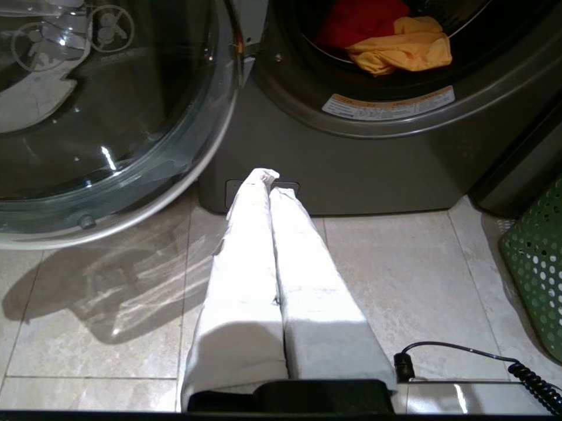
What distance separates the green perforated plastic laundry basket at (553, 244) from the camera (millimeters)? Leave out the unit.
750
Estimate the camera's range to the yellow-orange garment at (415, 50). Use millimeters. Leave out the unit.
691
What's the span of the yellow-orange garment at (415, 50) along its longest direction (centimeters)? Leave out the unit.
17.8
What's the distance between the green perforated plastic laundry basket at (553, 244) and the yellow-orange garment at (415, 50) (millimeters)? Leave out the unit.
476
